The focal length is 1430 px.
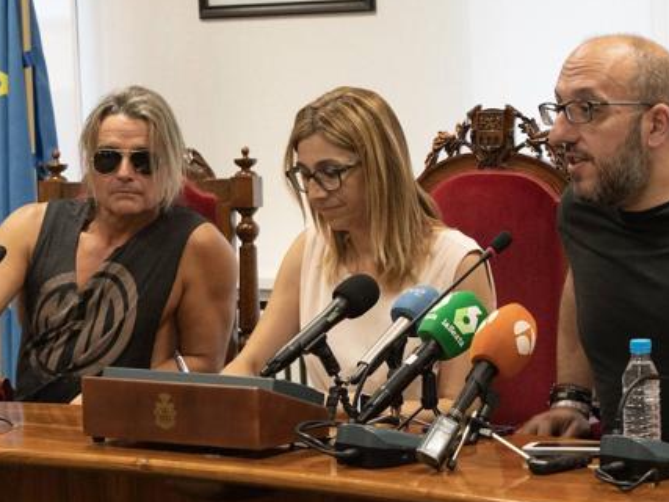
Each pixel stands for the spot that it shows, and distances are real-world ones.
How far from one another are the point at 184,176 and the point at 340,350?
835 millimetres

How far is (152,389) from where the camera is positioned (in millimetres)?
2382

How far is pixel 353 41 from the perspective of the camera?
16.2 feet

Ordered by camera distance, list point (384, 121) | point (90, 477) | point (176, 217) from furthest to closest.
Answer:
point (176, 217) → point (384, 121) → point (90, 477)

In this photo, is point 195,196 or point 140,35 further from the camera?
point 140,35

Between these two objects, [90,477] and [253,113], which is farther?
[253,113]

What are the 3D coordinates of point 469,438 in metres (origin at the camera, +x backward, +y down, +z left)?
(-2.31, 0.30, -0.22)

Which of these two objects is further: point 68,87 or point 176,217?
point 68,87

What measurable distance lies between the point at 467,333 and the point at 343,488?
0.30 metres

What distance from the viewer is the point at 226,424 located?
7.56ft

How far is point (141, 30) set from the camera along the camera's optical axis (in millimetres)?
5260

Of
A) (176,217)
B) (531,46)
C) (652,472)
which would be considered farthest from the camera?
(531,46)

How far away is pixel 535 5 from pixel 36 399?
7.03ft

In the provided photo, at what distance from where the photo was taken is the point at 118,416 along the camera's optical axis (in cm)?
242

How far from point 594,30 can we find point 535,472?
8.86ft

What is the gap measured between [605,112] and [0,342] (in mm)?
2596

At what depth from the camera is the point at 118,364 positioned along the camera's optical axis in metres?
3.49

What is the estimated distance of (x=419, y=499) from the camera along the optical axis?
204cm

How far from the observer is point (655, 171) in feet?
9.30

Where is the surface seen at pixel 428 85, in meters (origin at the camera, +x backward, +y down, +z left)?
(-4.81, -0.56, -0.32)

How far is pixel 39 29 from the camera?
5240mm

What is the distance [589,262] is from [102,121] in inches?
49.3

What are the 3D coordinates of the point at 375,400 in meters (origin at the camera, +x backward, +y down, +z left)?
(-2.20, 0.23, -0.06)
